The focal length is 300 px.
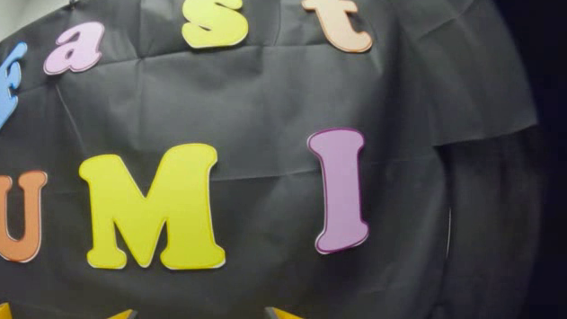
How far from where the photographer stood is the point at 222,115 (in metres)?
0.693

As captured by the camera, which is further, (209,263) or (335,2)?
(335,2)

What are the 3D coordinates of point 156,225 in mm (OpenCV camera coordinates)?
(-288, 168, 615)

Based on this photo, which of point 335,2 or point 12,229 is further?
point 335,2

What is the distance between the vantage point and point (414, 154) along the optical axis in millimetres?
778

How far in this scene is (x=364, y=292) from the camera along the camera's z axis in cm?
66.8

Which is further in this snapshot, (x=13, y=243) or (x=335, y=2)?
(x=335, y=2)

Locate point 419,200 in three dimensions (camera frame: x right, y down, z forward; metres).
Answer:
(0.381, 0.106, 0.748)

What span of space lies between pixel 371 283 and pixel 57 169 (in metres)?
0.904

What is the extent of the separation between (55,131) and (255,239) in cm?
64.1

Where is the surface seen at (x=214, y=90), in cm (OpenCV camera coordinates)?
(-16.1, -20.1, 71.1)

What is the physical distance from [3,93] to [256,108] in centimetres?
84.6

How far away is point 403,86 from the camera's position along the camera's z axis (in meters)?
0.824

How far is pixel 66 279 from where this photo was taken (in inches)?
21.83

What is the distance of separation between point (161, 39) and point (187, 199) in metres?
0.516

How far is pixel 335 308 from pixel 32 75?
46.74 inches

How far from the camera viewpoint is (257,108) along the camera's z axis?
2.337ft

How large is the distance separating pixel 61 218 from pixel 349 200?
2.433 ft

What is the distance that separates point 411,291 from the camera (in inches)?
27.26

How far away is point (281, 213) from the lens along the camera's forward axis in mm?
655

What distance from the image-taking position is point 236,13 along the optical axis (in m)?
0.772
